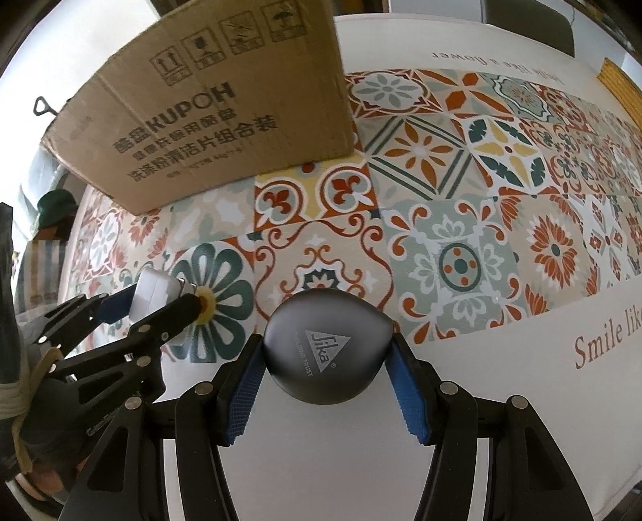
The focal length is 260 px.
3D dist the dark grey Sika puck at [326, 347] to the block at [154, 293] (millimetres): 114
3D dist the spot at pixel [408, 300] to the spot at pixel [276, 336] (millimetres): 84
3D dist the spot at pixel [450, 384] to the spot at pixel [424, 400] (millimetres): 13
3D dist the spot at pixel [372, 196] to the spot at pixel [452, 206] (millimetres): 59
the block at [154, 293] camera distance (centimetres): 13.5
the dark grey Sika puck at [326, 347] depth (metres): 0.100
